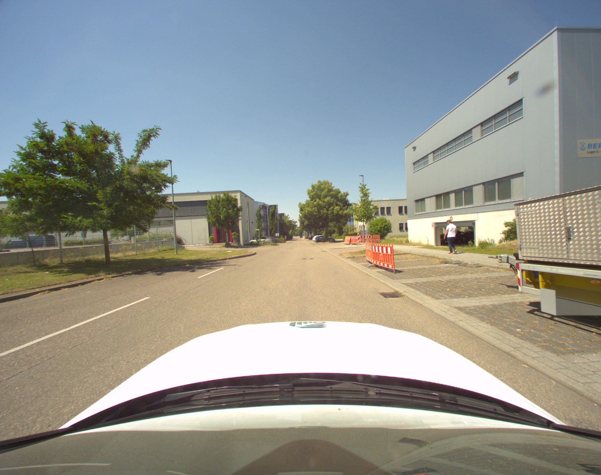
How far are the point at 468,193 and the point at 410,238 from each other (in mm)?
11229

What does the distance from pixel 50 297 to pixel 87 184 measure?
6.81 metres

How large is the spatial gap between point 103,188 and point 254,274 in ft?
26.5

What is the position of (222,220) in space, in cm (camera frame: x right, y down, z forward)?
(-1216, -228, 3340)

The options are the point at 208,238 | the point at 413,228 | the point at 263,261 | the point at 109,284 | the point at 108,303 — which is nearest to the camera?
the point at 108,303

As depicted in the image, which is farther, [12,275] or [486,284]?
[12,275]

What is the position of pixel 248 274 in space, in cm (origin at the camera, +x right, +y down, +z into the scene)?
(-250, 169, 1009)

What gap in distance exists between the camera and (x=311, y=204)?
40585 mm

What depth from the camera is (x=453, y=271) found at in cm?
831

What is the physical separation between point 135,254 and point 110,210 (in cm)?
851

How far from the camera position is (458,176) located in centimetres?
2088

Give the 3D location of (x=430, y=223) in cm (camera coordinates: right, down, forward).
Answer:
(1445, -142, 2573)

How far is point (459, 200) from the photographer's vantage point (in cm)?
2108

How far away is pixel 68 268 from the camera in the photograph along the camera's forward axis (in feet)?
35.7

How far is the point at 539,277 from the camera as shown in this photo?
12.7ft

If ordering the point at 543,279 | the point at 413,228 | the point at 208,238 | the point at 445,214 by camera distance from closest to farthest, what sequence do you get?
1. the point at 543,279
2. the point at 445,214
3. the point at 413,228
4. the point at 208,238

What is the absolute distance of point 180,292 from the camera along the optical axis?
271 inches

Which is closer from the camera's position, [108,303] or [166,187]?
[108,303]

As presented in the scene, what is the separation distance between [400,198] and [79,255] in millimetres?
46895

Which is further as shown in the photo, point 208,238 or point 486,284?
point 208,238

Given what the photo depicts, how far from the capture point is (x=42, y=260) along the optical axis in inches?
448

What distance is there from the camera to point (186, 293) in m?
6.69

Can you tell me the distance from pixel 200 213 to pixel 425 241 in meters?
35.8
